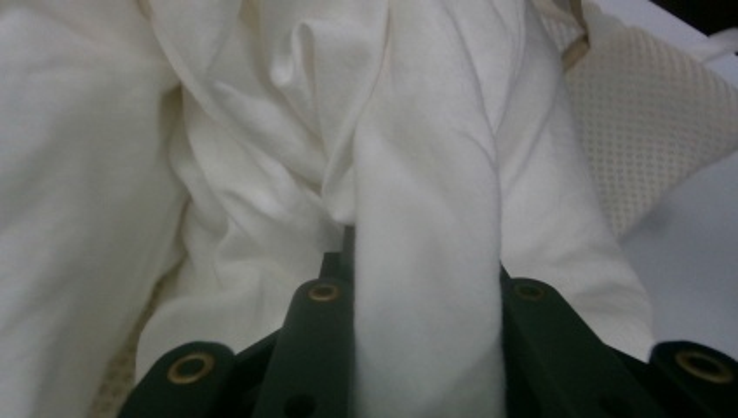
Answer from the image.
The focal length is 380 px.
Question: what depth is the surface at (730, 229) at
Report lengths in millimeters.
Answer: 197 millimeters

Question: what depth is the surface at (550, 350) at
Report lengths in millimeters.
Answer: 56 millimeters

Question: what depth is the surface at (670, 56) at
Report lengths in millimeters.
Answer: 162 millimeters

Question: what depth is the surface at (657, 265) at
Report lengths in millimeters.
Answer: 179 millimeters

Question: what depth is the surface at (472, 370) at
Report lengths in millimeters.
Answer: 67 millimeters

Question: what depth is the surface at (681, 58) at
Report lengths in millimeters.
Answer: 161 millimeters

